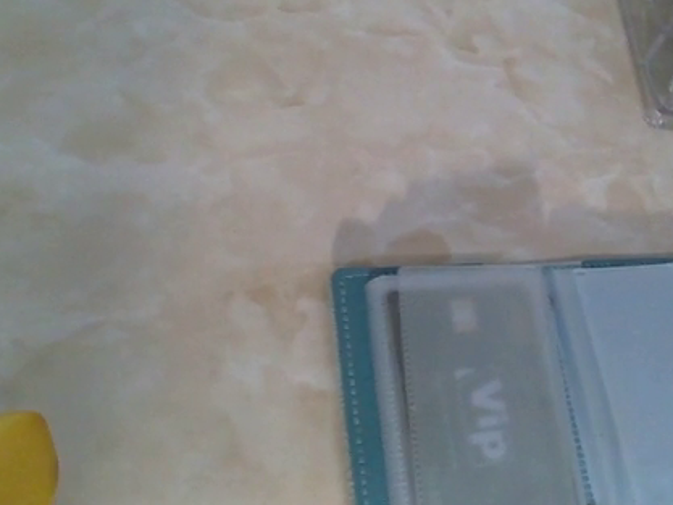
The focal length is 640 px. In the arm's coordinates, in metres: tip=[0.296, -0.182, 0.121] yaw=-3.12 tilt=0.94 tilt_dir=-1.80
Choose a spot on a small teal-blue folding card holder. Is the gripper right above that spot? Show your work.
Small teal-blue folding card holder: pixel (649, 375)
Where the gripper would land: (253, 482)
Gap right in the picture ≈ 0.140 m
Gap up in the picture ≈ 0.038 m
Picture right, in the arm's axes = (cos(yaw), sin(yaw)) = (cos(-3.12), sin(-3.12)) = (-1.000, -0.022)
Picture up, in the arm's axes = (-sin(yaw), cos(yaw)) = (0.022, -1.000)
Move = gap right * picture right + gap up * picture up = 0.140 * (-1.000, -0.022) + 0.038 * (0.022, -1.000) = (-0.139, -0.041) m
New position = tip + move = (0.296, -0.182) + (-0.139, -0.041) = (0.157, -0.223) m
Length of the move = sqrt((-0.139)^2 + (-0.041)^2) = 0.145 m
Lined up (within 0.02 m)? 0.145 >= 0.02, so no
